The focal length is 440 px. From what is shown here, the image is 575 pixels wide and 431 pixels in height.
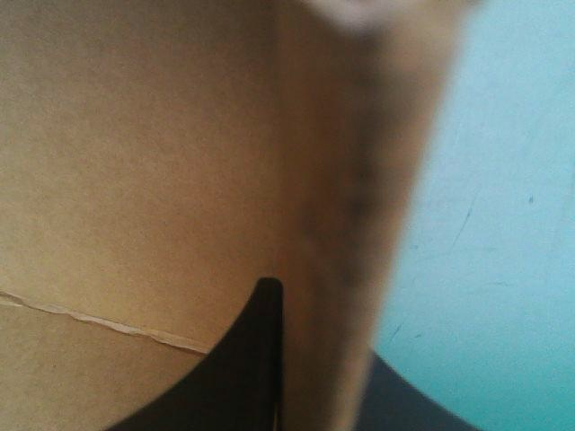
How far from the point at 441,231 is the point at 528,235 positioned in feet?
0.17

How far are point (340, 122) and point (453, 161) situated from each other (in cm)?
7.3

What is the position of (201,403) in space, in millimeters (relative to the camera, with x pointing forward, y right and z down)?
(65, -12, 30)

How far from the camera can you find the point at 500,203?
273 millimetres

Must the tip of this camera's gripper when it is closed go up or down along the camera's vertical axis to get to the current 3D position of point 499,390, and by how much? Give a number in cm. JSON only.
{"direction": "down", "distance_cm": 8.8}

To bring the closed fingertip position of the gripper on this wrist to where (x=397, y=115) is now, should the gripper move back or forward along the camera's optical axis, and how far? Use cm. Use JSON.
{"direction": "forward", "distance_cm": 15.3}

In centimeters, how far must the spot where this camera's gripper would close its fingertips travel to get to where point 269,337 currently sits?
3.5

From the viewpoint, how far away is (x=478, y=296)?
0.28 m

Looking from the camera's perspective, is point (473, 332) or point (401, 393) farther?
point (473, 332)

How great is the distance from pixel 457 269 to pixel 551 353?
2.91 inches

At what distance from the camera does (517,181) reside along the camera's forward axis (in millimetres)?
272

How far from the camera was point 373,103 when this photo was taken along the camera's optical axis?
0.28 meters

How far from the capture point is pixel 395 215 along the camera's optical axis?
0.916ft

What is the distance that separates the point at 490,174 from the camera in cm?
27.4

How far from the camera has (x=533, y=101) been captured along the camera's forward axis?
0.27m

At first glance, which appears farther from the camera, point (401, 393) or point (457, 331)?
point (457, 331)

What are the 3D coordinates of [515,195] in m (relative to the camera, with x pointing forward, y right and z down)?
(0.273, 0.139, 0.000)

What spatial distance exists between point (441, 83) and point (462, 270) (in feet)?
0.38

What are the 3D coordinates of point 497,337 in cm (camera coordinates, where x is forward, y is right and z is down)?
(27.5, 12.9, 8.8)

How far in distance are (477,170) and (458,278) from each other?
2.68 inches

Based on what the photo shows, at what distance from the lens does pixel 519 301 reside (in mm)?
273

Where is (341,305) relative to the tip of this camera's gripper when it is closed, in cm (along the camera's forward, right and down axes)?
(16.4, 3.4, 3.9)

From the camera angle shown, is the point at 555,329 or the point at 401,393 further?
the point at 555,329

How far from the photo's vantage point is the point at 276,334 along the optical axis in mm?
90

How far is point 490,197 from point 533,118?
0.05 m
